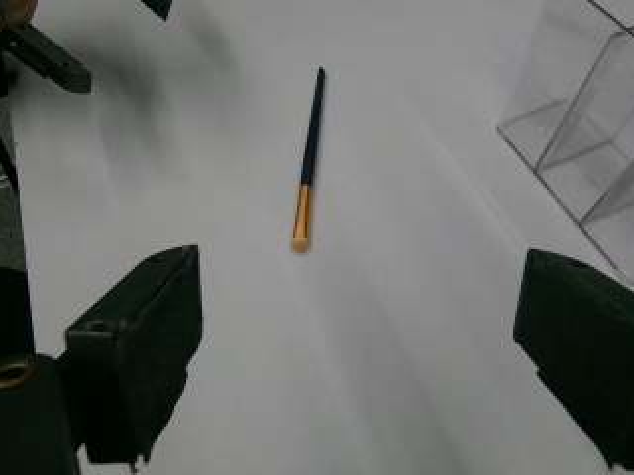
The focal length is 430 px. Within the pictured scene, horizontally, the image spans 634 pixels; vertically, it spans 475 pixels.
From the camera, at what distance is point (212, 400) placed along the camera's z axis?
0.217 m

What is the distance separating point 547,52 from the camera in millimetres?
215

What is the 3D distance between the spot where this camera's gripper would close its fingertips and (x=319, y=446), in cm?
12.9

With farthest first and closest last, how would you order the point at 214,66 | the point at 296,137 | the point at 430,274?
the point at 214,66
the point at 296,137
the point at 430,274

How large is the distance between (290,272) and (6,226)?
3.719 feet

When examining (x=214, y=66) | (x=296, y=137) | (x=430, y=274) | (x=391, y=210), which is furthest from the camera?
(x=214, y=66)

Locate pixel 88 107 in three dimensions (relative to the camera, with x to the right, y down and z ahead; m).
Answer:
(-0.174, -0.099, 0.327)

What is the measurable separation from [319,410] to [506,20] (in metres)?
0.311

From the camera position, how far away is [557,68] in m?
0.212

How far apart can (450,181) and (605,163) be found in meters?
0.081

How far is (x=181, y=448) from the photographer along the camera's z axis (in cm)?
20.8

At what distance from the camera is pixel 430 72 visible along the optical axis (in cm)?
31.0

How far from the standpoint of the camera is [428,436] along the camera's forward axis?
0.655 ft

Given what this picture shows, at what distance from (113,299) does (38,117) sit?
32.6cm

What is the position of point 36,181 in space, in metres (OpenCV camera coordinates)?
(-0.195, -0.039, 0.298)

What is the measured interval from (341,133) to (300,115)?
0.113 feet

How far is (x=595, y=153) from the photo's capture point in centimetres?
20.9

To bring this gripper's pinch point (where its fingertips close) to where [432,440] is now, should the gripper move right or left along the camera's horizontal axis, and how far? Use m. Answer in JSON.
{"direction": "right", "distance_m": 0.045}

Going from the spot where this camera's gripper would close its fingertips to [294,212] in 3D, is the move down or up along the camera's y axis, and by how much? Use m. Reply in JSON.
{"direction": "up", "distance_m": 0.022}

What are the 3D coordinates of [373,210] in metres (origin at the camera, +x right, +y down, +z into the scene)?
(0.034, -0.016, 0.260)

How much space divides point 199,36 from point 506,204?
27.4 centimetres

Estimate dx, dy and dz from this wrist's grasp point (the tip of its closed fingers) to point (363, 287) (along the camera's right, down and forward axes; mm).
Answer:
(17, 21, 125)

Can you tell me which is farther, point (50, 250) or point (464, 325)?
point (50, 250)

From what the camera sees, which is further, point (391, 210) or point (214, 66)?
point (214, 66)

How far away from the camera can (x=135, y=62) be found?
34.5 centimetres

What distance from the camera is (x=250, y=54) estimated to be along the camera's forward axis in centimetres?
33.7

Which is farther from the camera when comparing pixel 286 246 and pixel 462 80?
pixel 462 80
